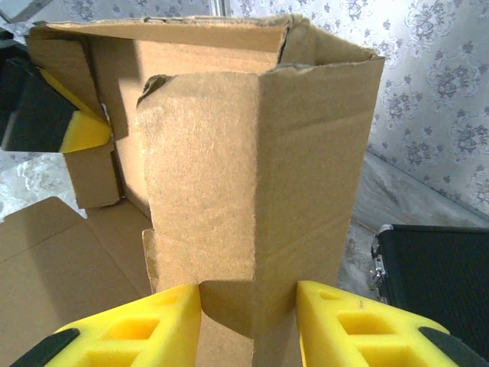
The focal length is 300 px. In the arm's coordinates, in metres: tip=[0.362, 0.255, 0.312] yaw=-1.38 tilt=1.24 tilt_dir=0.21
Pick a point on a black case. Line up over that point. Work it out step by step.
Black case: pixel (443, 282)
Going straight down, the gripper lands at: (248, 296)
Offset right in the picture ≈ 0.199 m
Offset up in the picture ≈ 0.109 m
Picture right, in the arm's axes = (cos(yaw), sin(yaw)) = (cos(-1.38), sin(-1.38)) = (0.190, -0.982)
Picture up, in the arm's axes = (-sin(yaw), cos(yaw)) = (0.982, 0.190)
Move = offset right × picture right + offset up × picture up = 0.199 × (0.190, -0.982) + 0.109 × (0.982, 0.190) = (0.145, -0.175) m
Target = tip + move = (0.362, 0.255) + (0.145, -0.175) = (0.507, 0.080) m
Length of the move = √(0.145² + (-0.175)²) = 0.227 m
Already lined up (within 0.02 m)? 0.227 ≥ 0.02, so no
